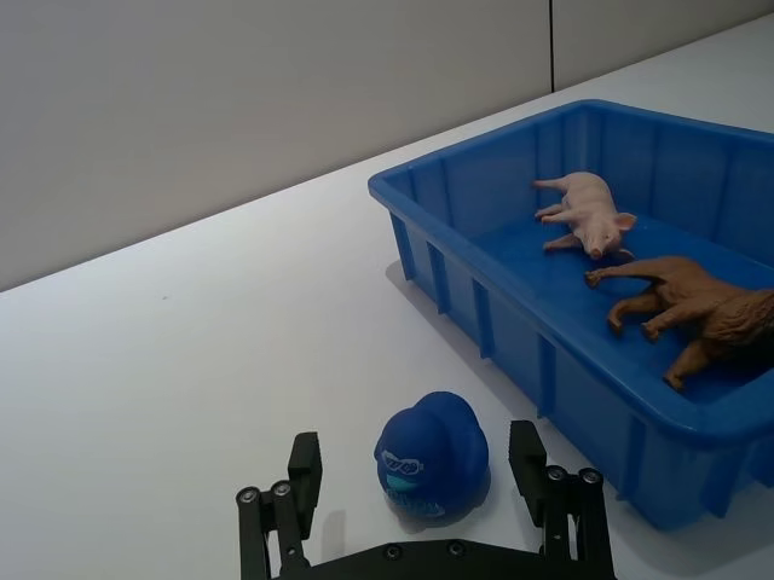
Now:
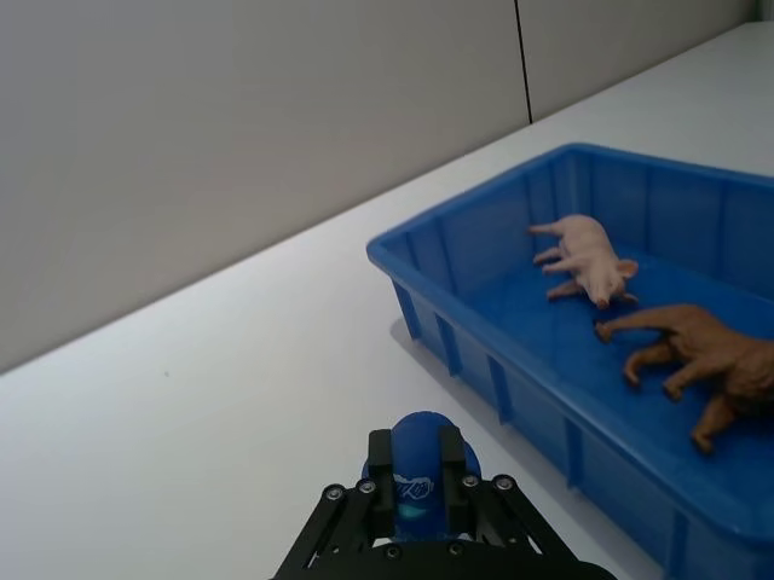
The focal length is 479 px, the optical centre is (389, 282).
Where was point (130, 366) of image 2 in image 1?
[131, 288]
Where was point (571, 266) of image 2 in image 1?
[570, 218]
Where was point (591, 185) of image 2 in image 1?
[601, 143]
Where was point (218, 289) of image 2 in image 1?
[223, 225]
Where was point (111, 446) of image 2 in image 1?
[107, 356]
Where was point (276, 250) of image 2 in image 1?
[283, 193]
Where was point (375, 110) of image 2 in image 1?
[394, 61]
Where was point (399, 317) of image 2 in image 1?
[396, 260]
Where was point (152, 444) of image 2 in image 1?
[146, 356]
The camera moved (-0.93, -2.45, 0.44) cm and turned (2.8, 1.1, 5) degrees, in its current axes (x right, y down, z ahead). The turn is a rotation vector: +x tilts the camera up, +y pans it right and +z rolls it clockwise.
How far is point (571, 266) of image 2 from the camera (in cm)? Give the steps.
Match in image 1: (570, 218)
Lens distortion: small
With the camera's turn undone = (570, 218) rotated by (-2.8, -1.1, -5) degrees = (553, 227)
Shift in y = 227 − 266 = -39 px
Pixels from centre = 227 − 282 = -55 px
Depth = (focal length × move down − pixels from centre × move ahead) ÷ shift = (479 × (-2.45) − (-55) × 0.44) ÷ (-39) = (-1173.55 − (-24.2)) ÷ (-39) = -1149.35 ÷ (-39) = 29.5 cm
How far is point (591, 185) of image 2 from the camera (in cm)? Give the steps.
Match in image 1: (601, 143)
Lens distortion: small
With the camera's turn undone = (601, 143) rotated by (-2.8, -1.1, -5) degrees = (576, 152)
Shift in y = 152 − 185 = -33 px
Pixels from centre = 152 − 282 = -130 px
Depth = (focal length × move down − pixels from centre × move ahead) ÷ shift = (479 × (-2.45) − (-130) × 0.44) ÷ (-33) = (-1173.55 − (-57.2)) ÷ (-33) = -1116.35 ÷ (-33) = 33.8 cm
